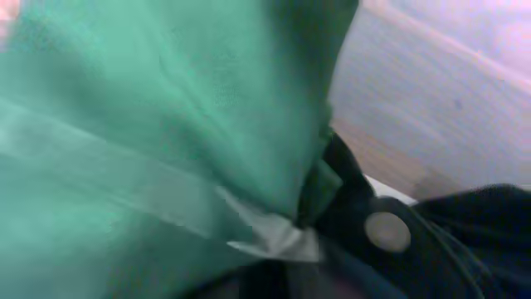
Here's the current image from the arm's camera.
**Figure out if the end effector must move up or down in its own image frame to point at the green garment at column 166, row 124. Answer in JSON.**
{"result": "up"}

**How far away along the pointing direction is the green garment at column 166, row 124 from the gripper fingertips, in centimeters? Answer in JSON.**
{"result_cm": 9.4}

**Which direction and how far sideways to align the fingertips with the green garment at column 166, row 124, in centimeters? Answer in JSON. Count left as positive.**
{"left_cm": 6.4}

